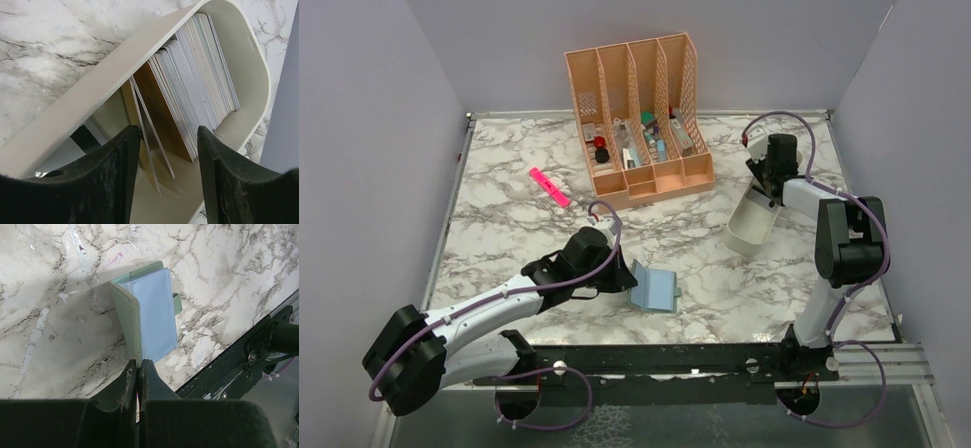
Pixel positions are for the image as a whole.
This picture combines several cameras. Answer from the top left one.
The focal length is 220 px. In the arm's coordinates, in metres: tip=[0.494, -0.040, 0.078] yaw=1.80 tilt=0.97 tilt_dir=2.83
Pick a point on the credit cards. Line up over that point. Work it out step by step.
Credit cards: pixel (192, 80)
Spot straight below the gripper: (152, 125)
Offset right in the picture ≈ 0.025 m
Offset up in the picture ≈ 0.033 m
Picture right, in the arm's axes = (cos(yaw), sin(yaw)) = (cos(1.80), sin(1.80)) = (-0.227, 0.974)
Picture up, in the arm's axes = (-sin(yaw), cos(yaw)) = (-0.974, -0.227)
Move = offset right * picture right + offset up * picture up = 0.025 * (-0.227, 0.974) + 0.033 * (-0.974, -0.227) = (-0.038, 0.017) m
Goal = tip + move = (0.494, -0.040) + (-0.038, 0.017) = (0.456, -0.023) m
Length of the move = sqrt((-0.038)^2 + 0.017^2) = 0.042 m
Lined up before moving (within 0.02 m)? 0.042 >= 0.02, so no
